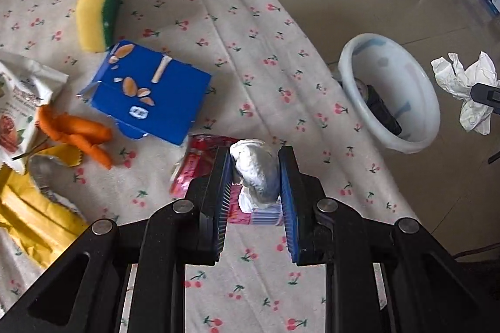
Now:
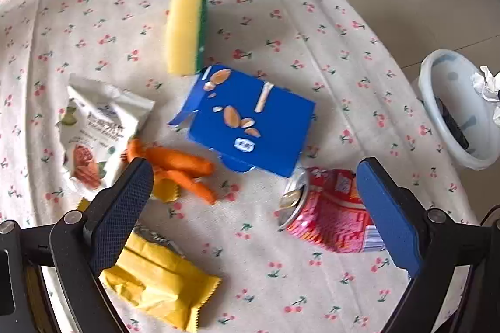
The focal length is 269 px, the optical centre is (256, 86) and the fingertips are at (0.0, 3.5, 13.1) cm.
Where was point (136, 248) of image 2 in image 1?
[41, 207]
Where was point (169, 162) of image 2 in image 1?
[71, 127]
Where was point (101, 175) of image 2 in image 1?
[19, 141]
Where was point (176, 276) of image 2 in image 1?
[73, 236]
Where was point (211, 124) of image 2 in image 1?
[111, 93]
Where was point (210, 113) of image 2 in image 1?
[111, 83]
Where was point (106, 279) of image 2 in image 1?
[21, 241]
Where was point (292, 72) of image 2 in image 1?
[196, 48]
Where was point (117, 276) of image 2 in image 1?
[28, 238]
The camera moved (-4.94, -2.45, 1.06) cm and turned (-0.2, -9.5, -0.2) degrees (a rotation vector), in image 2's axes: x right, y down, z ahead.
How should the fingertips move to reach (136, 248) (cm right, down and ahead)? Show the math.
Same point in image 1: (41, 207)
Lens distortion: large, but it mostly cancels out here
With the camera's turn undone = (41, 207) rotated by (0.2, 9.5, 0.2) degrees = (106, 193)
Shift in y = 193 - 248 = -55 px
Pixels from centre = 193 - 86 = 107 px
Depth = (focal length * move down - pixels from centre * move ahead) / shift = (269 * (-2.45) - 107 * 1.06) / (-55) = (-659.05 - 113.42) / (-55) = -772.47 / (-55) = 14.0 cm
Right of the camera: about -7.9 cm
Down from the camera: about 10.6 cm
From the fingertips = (right, down, depth) - fingertips = (-7.9, 10.6, 14.0) - (0.0, 3.5, 13.1) = (-7.9, 7.1, 0.9) cm
Between the fingers? no
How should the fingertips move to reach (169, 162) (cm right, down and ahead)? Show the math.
Same point in image 1: (71, 127)
Lens distortion: large, but it mostly cancels out here
With the camera's turn undone = (71, 127) rotated by (0.2, 9.5, 0.2) degrees = (130, 122)
Shift in y = 122 - 162 = -40 px
Pixels from centre = 122 - 86 = 36 px
Depth = (focal length * move down - pixels from centre * move ahead) / shift = (269 * (-2.45) - 36 * 1.06) / (-40) = (-659.05 - 38.16) / (-40) = -697.21 / (-40) = 17.4 cm
Right of the camera: about -6.1 cm
Down from the camera: about 5.2 cm
From the fingertips = (right, down, depth) - fingertips = (-6.1, 5.2, 17.4) - (0.0, 3.5, 13.1) = (-6.1, 1.7, 4.3) cm
Between the fingers? no
